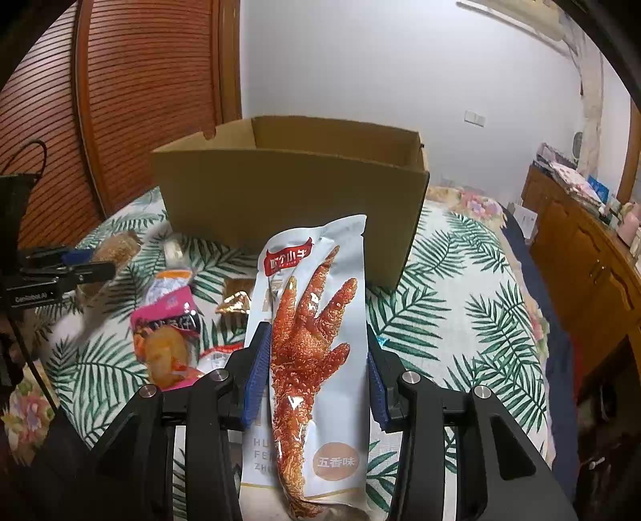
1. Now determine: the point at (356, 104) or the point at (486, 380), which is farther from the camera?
The point at (356, 104)
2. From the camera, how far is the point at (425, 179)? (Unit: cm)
15.9 centimetres
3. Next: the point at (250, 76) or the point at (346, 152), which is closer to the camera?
The point at (346, 152)
